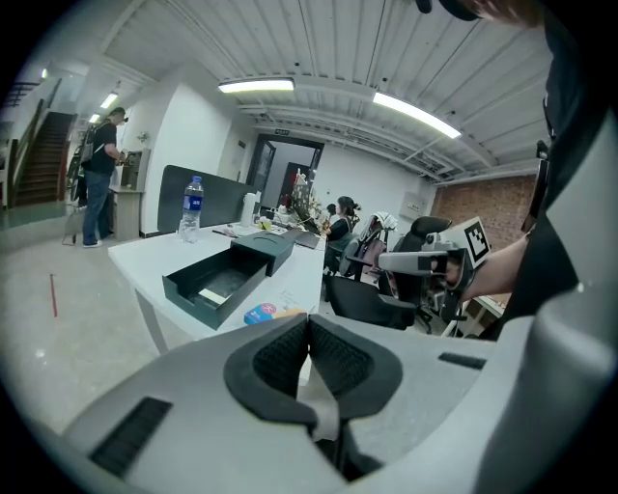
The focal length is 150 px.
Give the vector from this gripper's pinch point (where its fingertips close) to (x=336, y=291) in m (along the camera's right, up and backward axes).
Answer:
(0.173, -0.254, -0.811)

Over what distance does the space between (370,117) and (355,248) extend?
2.523m

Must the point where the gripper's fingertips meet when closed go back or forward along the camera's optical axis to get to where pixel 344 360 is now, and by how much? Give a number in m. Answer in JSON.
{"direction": "back", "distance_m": 0.045}

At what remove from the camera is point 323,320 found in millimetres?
95

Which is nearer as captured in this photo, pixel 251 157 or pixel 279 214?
pixel 279 214

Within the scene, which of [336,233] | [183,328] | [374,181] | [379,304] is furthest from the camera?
[374,181]

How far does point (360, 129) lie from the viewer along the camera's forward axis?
90.50 inches

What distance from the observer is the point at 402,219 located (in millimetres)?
3405

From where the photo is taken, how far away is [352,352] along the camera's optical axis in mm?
60

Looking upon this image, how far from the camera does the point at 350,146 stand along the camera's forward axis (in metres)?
3.203

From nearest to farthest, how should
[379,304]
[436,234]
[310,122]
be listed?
[436,234]
[379,304]
[310,122]

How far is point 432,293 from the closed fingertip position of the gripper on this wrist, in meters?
0.205

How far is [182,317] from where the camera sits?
185 mm

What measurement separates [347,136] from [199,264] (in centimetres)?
375.2

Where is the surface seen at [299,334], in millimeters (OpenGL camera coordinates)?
(-6, -61, -90)

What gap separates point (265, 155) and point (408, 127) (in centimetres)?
353.3

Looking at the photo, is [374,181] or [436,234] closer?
[436,234]

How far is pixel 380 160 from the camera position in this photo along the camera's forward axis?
3202 mm

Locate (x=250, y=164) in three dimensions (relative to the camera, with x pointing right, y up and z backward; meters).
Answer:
(-1.630, 2.267, -3.619)

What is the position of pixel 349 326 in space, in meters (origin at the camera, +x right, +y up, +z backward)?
(0.024, -0.050, -0.080)

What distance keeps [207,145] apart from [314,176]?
2514 mm

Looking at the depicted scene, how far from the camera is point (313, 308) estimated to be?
311 mm

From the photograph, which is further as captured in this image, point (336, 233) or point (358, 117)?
point (358, 117)

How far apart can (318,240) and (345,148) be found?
3438mm

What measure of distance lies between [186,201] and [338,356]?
0.557 metres

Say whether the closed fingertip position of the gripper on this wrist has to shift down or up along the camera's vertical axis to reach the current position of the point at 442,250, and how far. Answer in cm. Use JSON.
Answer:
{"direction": "up", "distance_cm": 4.5}

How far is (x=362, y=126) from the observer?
2246mm
